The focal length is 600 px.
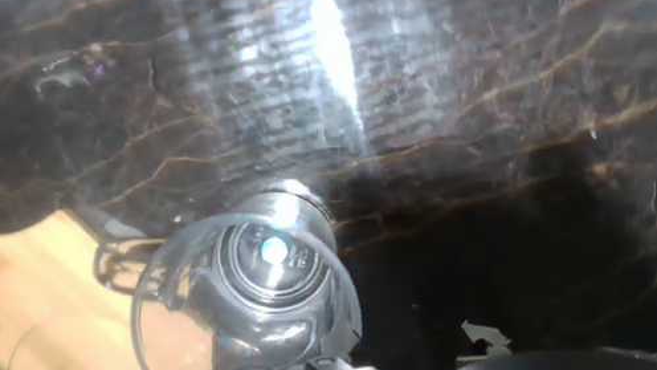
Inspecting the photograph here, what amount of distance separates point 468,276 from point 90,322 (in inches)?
9.10

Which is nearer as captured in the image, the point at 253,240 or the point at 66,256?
the point at 253,240

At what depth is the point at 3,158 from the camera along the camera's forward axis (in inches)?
14.03

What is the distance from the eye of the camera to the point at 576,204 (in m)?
0.353

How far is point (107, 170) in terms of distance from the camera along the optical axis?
35.6cm

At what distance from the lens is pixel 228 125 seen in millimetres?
351

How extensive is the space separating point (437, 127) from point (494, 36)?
58mm

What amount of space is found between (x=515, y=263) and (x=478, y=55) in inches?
4.82

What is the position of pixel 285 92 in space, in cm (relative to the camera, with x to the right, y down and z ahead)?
(-2.5, -5.4, 34.8)

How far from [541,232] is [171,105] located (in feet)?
0.750

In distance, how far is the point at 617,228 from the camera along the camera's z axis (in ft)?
1.163

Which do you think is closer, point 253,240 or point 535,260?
point 253,240

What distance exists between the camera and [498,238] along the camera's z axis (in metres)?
0.357

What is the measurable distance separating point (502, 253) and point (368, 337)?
0.309 feet

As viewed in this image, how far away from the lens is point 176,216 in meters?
0.358

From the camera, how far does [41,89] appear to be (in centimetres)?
35.1

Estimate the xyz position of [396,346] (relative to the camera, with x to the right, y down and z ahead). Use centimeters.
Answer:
(4.2, 9.9, 36.5)

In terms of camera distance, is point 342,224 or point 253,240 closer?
point 253,240

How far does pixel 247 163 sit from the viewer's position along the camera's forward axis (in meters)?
0.354

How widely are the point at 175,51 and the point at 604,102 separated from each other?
24.5cm

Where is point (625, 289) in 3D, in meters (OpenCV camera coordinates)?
(0.174, 0.062, 0.359)
